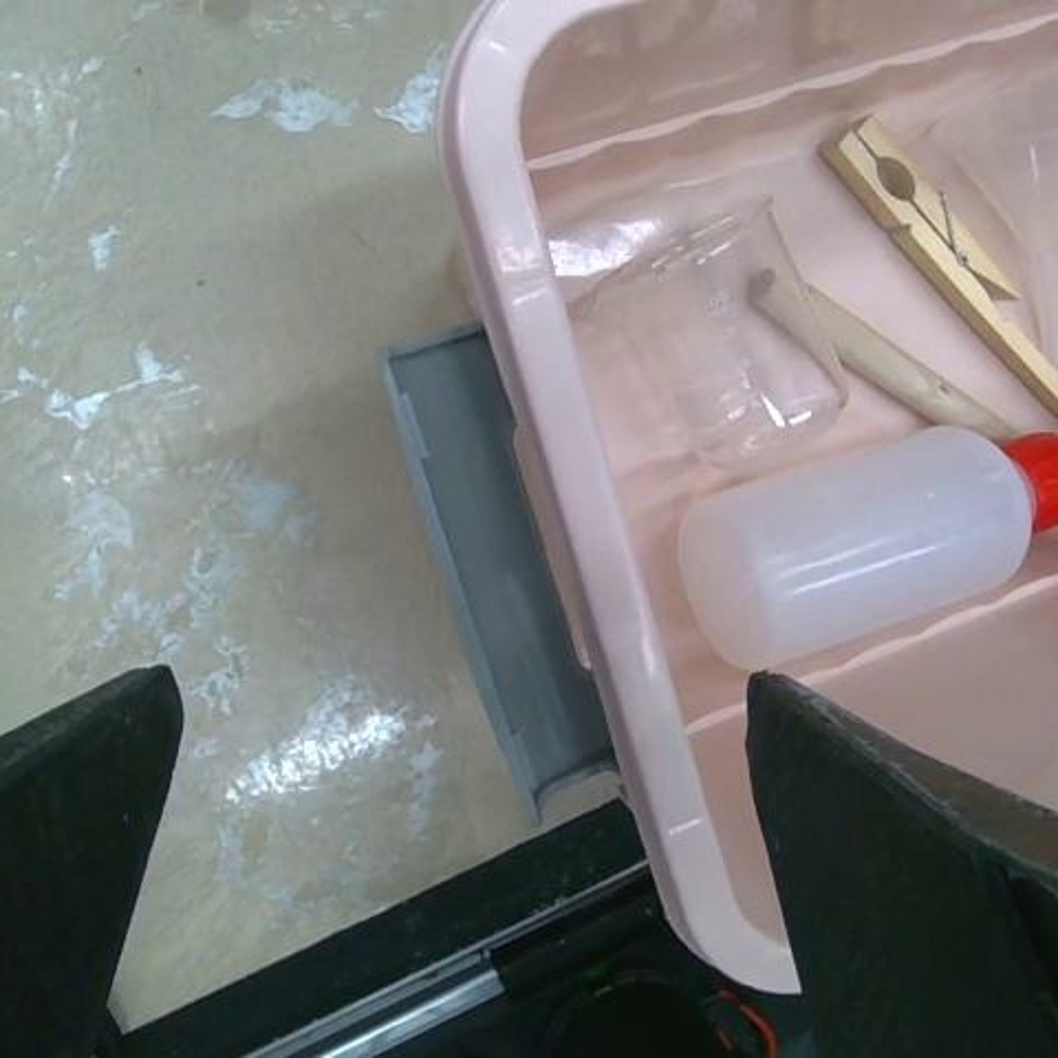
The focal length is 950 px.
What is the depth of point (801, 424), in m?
0.34
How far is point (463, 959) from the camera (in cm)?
34.9
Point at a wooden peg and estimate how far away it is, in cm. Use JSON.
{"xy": [981, 287], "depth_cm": 34.1}
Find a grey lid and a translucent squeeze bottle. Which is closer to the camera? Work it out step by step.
Grey lid: pixel (474, 552), depth ≈ 19.1 cm
Translucent squeeze bottle: pixel (849, 547), depth ≈ 29.1 cm
Compare the depths: 19.1 < 29.1
Answer: grey lid
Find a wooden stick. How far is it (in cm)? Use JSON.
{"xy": [882, 364], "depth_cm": 34.0}
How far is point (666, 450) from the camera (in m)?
0.33
